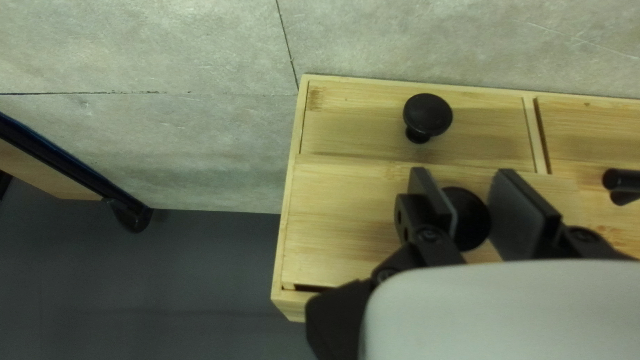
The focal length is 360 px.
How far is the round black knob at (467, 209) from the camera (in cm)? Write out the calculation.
Real size ≈ 2.8 cm
Opposite edges: (462, 188), (476, 247)
Size in the image = √((476 - 462)² + (247 - 188)²) = 61 px
Distance = focal length × real size / size in the image = 360 × 2.8 / 61 = 16.5 cm
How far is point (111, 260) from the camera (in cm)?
62.8
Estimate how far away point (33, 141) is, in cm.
39.2
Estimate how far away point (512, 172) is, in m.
0.144
